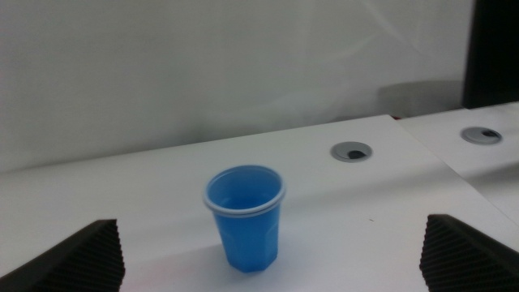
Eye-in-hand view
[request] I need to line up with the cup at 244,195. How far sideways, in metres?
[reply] left by 0.021
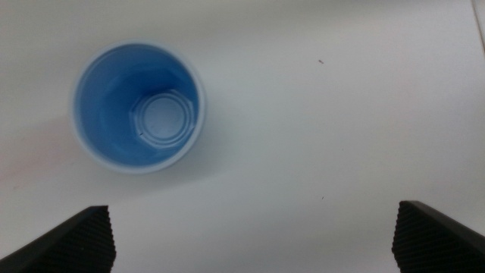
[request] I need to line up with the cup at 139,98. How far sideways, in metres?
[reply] left by 0.082
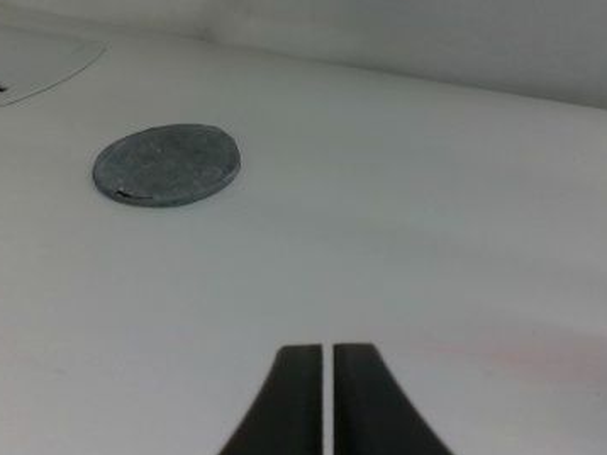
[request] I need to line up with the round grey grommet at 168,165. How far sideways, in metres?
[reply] left by 0.090
